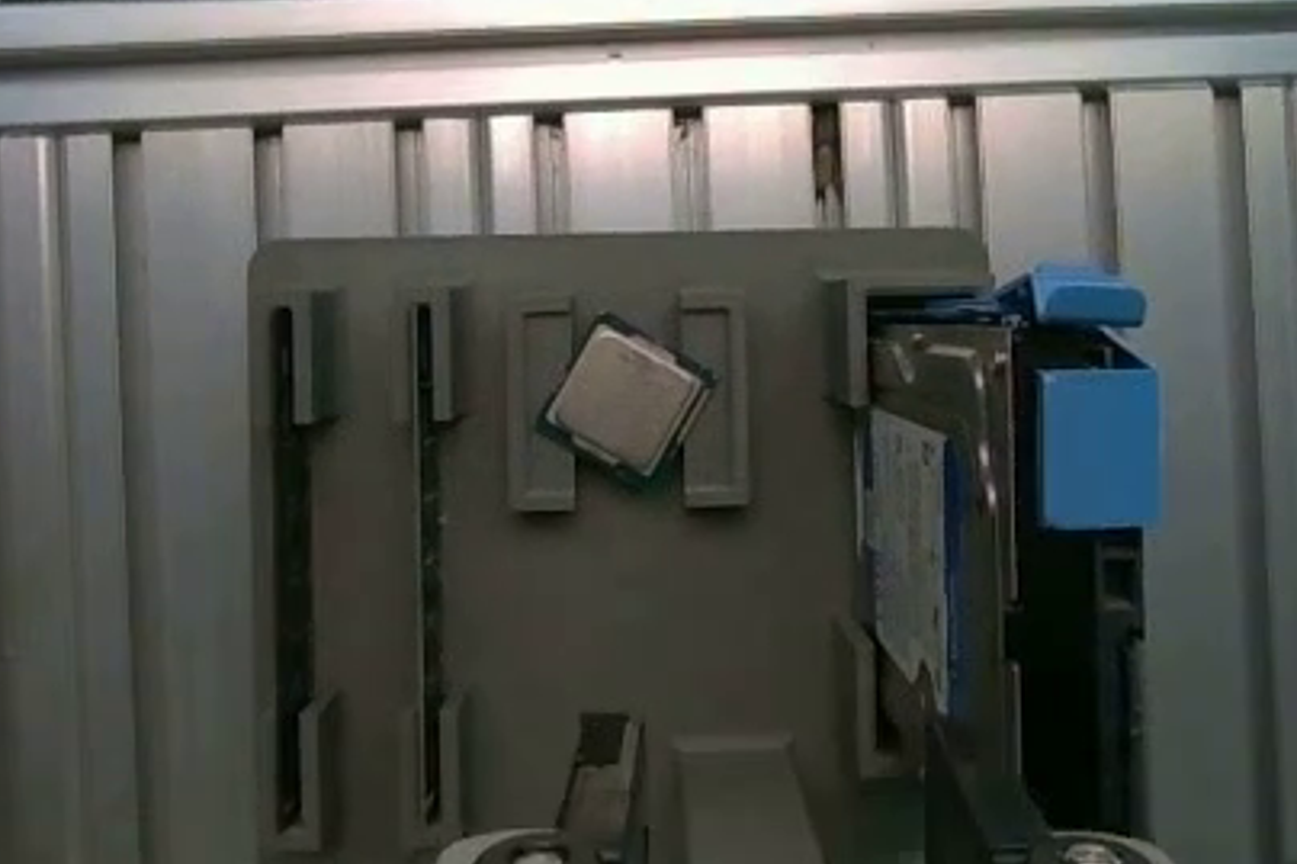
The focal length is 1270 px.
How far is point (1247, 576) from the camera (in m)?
0.370
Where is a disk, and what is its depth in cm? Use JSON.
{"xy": [929, 550], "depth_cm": 26.7}
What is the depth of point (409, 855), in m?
0.344
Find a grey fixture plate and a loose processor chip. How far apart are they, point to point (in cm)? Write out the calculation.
Grey fixture plate: pixel (624, 643), depth ≈ 35.2 cm
Loose processor chip: pixel (624, 403), depth ≈ 34.3 cm
Difference in the image plane ≈ 6.8 cm
Depth difference = 35.2 - 34.3 = 0.9 cm
Straight-line distance = √(difference in the image plane² + depth difference²) = √(6.8² + 0.9²) = 6.9 cm
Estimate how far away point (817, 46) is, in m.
0.371
